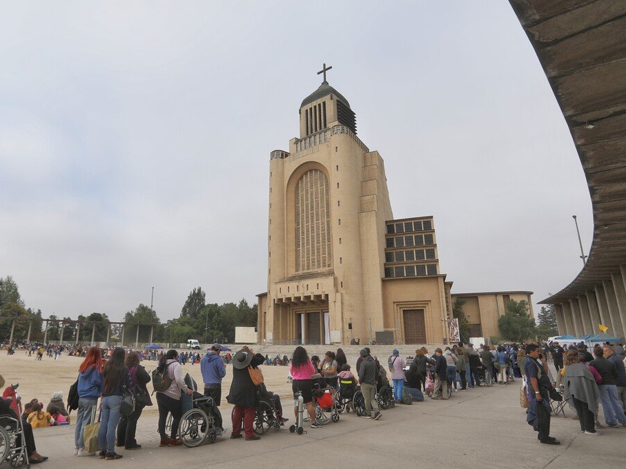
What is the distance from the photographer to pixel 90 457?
5740mm

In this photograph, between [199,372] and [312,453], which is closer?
[312,453]

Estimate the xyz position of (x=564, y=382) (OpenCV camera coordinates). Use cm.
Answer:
(472, 280, 868)

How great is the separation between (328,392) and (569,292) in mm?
39068

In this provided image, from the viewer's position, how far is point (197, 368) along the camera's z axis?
31.3 m

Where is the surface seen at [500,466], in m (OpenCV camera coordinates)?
(2.39, 3.02, 5.91)

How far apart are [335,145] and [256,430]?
49802 mm

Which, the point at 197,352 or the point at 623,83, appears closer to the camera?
the point at 623,83

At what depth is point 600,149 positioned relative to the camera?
34.0 ft

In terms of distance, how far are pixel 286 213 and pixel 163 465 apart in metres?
53.4

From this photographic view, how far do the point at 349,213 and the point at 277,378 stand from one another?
33.8m

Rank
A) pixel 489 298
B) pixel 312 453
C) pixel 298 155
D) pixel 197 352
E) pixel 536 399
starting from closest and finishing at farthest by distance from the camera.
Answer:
pixel 312 453, pixel 536 399, pixel 197 352, pixel 298 155, pixel 489 298

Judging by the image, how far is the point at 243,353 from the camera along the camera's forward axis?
7.37 meters

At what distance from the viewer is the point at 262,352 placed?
47484mm

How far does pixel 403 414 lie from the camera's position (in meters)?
10.6

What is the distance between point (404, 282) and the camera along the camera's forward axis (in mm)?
54746

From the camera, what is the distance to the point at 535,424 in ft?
25.9

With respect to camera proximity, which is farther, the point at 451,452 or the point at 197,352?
the point at 197,352

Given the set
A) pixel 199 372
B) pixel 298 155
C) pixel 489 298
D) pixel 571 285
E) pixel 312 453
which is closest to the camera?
pixel 312 453

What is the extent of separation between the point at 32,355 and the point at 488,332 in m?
68.9

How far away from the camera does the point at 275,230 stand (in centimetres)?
5731

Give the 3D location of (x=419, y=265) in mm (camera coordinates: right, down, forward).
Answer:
(13355, 3820, 55284)

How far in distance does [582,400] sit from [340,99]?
193 feet
